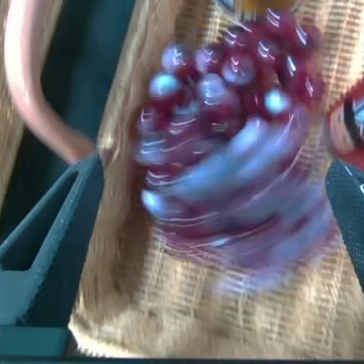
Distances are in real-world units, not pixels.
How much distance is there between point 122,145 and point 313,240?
0.118 meters

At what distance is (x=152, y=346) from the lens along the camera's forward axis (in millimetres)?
177

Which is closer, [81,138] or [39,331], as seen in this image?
[39,331]

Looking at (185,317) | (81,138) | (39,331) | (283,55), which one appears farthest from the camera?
(185,317)

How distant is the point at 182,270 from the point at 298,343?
3.49 inches

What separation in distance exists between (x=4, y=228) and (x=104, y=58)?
0.490ft

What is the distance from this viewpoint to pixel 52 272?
0.084 meters

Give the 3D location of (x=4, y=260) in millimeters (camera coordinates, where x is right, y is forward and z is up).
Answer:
(-45, 84, -20)

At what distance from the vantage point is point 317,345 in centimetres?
20.8

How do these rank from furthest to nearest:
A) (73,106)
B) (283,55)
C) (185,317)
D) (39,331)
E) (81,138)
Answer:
(73,106) > (185,317) > (283,55) > (81,138) > (39,331)

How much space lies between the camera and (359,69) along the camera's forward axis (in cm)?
22.4

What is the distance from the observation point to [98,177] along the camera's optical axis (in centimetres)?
12.4

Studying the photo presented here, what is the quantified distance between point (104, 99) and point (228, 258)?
0.496ft

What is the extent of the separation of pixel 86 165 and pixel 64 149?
4.0 centimetres

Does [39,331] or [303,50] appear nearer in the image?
[39,331]

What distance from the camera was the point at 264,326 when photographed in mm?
213

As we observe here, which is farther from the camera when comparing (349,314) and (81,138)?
(349,314)

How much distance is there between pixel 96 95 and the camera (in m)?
0.252

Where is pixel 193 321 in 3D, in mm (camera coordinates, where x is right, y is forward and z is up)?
(8, 217, -93)

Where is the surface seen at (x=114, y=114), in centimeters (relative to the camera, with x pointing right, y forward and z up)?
(-3.5, 17.5, 3.5)

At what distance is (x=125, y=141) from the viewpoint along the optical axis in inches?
7.35

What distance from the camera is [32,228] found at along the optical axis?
0.094 metres

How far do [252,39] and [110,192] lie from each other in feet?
0.397
